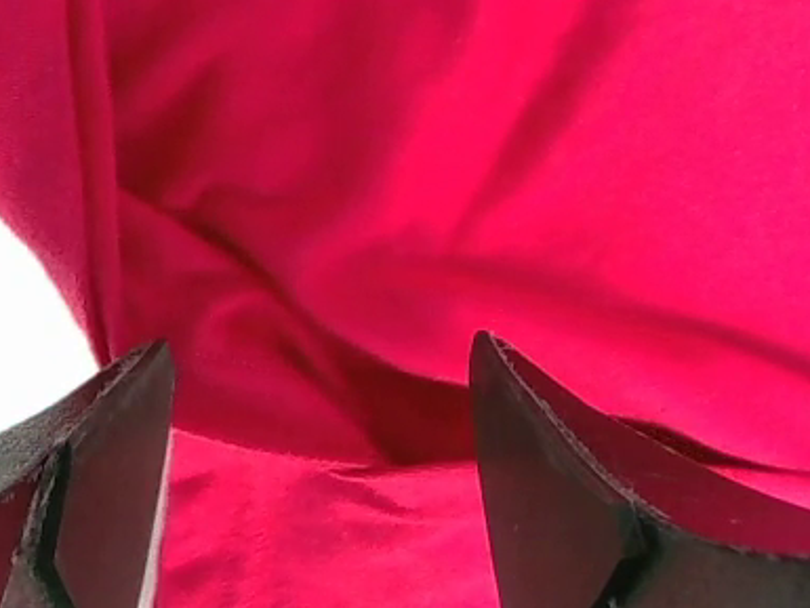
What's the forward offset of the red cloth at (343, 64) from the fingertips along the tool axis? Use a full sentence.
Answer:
For the fingertips to be even with the red cloth at (343, 64), the arm must advance 4 cm.
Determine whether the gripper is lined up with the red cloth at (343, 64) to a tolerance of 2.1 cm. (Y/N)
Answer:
N
